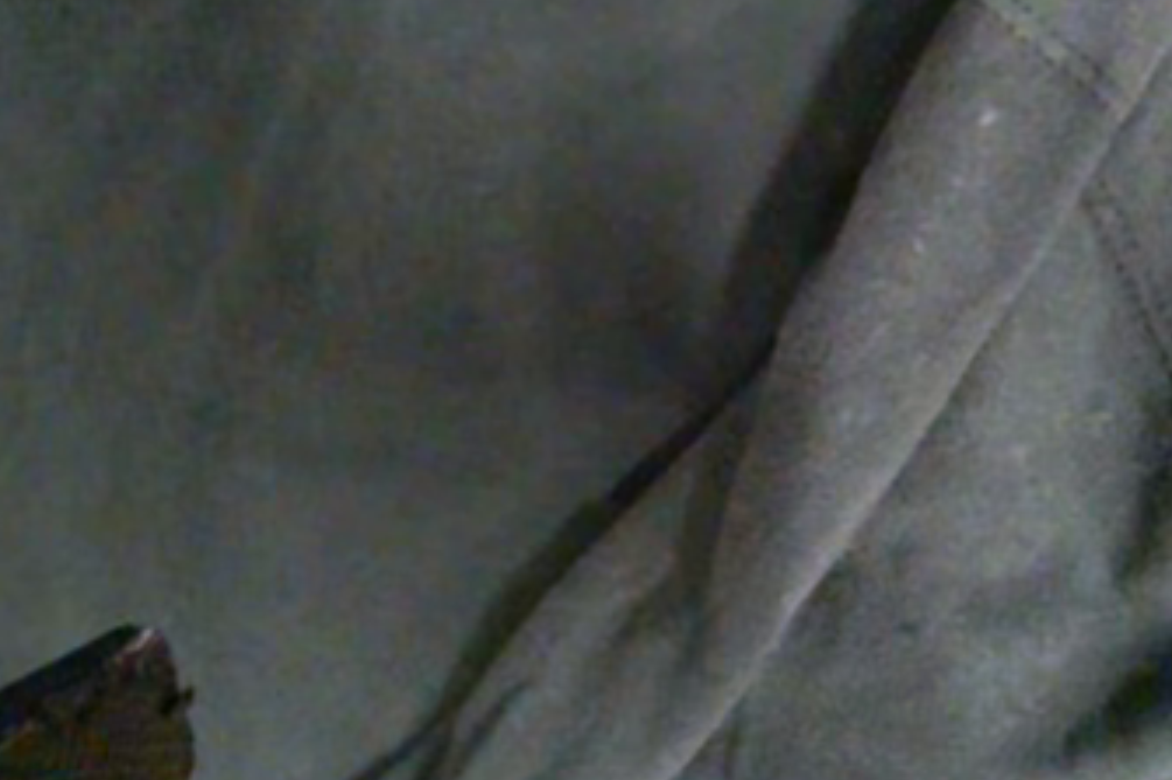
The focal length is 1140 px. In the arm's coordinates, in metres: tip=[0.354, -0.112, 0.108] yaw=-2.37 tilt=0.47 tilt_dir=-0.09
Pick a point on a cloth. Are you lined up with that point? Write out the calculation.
Cloth: pixel (736, 211)
Where the gripper would land: (907, 435)
Gap right in the image ≈ -0.034 m
Gap up in the image ≈ 0.038 m
Image right, in the arm's axes = (cos(yaw), sin(yaw)) = (cos(-2.37), sin(-2.37)) = (-0.717, -0.697)
Image up, in the arm's axes = (-sin(yaw), cos(yaw)) = (0.697, -0.717)
Move = gap right × image right + gap up × image up = -0.034 × (-0.717, -0.697) + 0.038 × (0.697, -0.717) = (0.051, -0.004) m
Goal = tip + move = (0.354, -0.112) + (0.051, -0.004) = (0.405, -0.116) m
Distance to move = √(0.051² + (-0.004)²) = 0.051 m
Lined up (within 0.02 m)? 0.051 ≥ 0.02, so no
